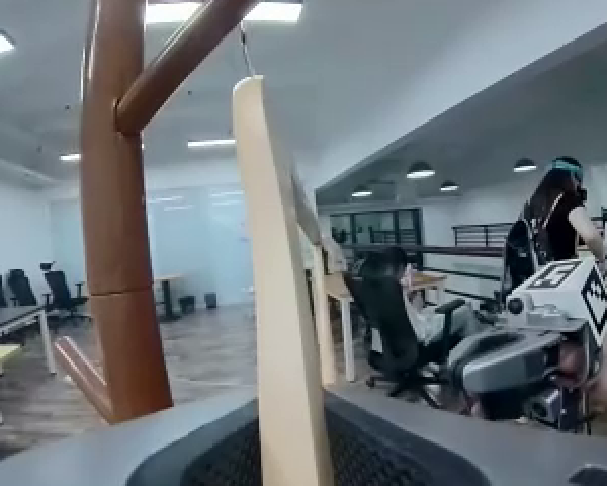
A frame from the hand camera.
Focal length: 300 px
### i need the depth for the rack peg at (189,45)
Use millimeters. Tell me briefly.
The estimated depth of the rack peg at (189,45) from the camera is 112 millimeters.

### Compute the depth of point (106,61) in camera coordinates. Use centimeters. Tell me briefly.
Point (106,61) lies at roughly 12.5 centimeters from the camera.

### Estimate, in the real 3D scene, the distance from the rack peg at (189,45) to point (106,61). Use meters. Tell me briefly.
The direct distance between the rack peg at (189,45) and point (106,61) works out to 0.054 meters.

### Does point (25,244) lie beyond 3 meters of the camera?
Yes.

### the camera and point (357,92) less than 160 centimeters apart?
No.

